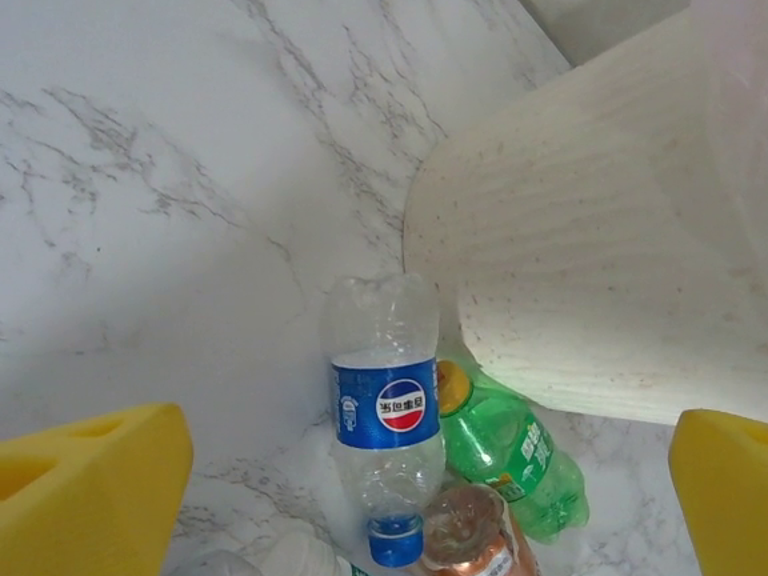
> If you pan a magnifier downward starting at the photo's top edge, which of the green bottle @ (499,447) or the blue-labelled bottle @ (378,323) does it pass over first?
The blue-labelled bottle.
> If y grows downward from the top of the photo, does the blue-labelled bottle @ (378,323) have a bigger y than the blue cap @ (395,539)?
No.
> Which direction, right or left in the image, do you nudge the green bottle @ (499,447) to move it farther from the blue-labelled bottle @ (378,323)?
Right.
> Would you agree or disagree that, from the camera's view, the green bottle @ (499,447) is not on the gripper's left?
Agree.
